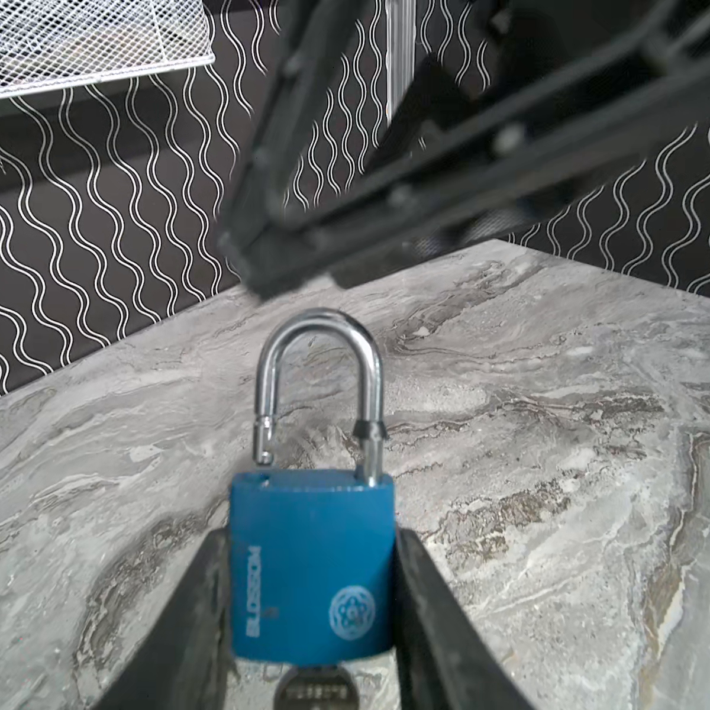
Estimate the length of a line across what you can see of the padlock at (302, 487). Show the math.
Actual size ≈ 3.6 cm
Edge pixels: (229, 490), (392, 484)
Size in the image = √((392 − 229)² + (490 − 484)²) = 163 px
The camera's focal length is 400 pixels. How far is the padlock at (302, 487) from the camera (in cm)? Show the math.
Depth = focal length × actual size ÷ size in the image = 400 × 3.6 ÷ 163 = 8.8 cm
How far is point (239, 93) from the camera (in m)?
0.612
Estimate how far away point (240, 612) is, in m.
0.082
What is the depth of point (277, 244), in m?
0.067
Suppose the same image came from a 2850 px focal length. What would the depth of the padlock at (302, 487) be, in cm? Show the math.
Depth = focal length × actual size ÷ size in the image = 2850 × 3.6 ÷ 163 = 62.9 cm
